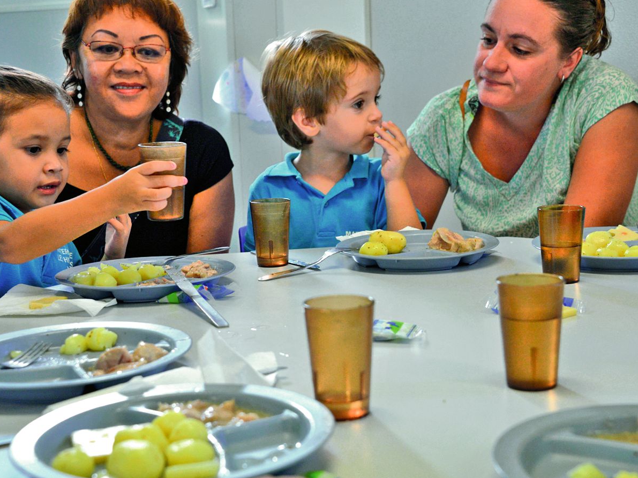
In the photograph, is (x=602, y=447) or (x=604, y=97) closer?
(x=602, y=447)

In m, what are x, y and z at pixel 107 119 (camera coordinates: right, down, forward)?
(-0.64, -0.36, 2.24)

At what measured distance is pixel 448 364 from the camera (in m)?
0.96

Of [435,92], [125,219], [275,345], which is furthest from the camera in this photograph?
[435,92]

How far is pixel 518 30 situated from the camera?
6.97ft

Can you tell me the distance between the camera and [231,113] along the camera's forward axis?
3.75 m

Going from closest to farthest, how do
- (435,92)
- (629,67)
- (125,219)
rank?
(125,219), (629,67), (435,92)

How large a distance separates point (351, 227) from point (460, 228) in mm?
1029

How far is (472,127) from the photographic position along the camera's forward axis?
7.95 ft

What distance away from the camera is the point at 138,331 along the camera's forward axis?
109 cm

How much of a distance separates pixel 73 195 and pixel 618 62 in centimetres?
195

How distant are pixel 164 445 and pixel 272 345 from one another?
0.42 meters

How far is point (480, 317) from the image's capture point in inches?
45.8

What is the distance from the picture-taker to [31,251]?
4.71 feet

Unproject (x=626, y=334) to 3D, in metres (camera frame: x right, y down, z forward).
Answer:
(0.42, 0.13, 1.05)

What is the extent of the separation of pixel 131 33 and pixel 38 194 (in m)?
0.64

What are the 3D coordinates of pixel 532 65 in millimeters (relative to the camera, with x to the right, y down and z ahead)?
(606, -493, 2150)

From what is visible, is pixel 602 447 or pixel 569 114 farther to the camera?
pixel 569 114

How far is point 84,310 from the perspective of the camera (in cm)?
128

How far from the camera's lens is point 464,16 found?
10.2ft

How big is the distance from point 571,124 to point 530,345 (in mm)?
1502

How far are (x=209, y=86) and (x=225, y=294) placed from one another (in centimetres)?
275

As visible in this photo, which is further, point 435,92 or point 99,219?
point 435,92
